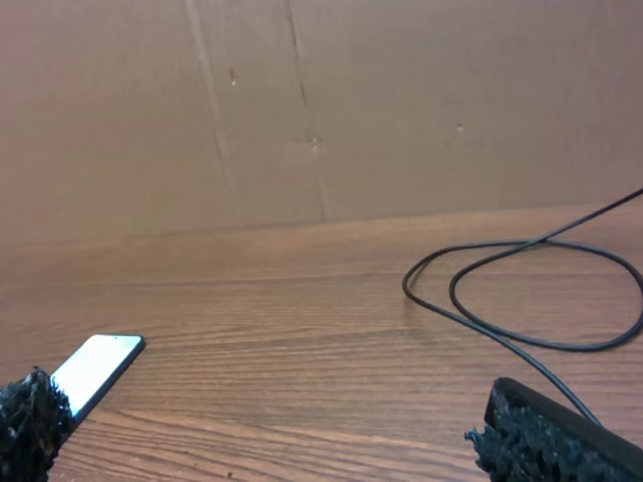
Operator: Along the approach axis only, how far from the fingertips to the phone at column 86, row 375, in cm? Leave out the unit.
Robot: 25.6
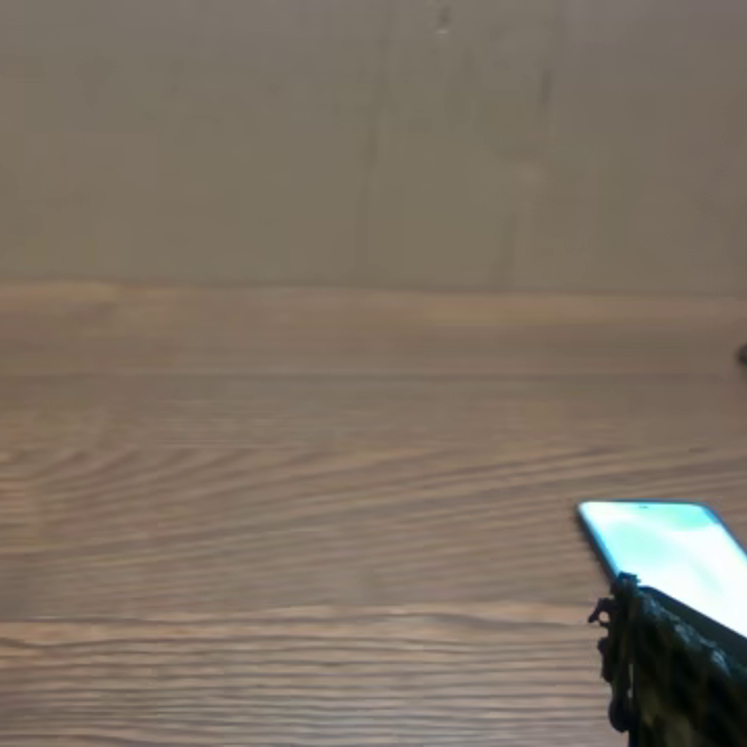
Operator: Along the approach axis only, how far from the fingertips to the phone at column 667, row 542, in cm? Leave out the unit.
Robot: 20.2
